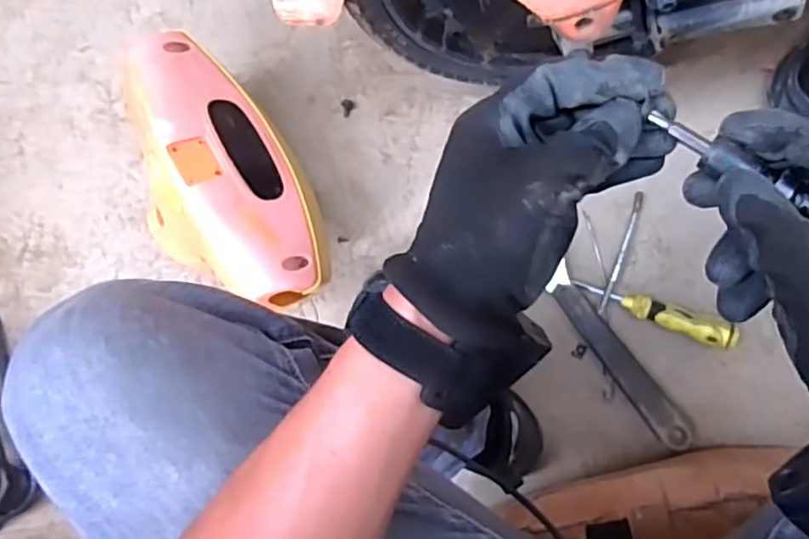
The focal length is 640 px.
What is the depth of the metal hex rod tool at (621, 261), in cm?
71.0
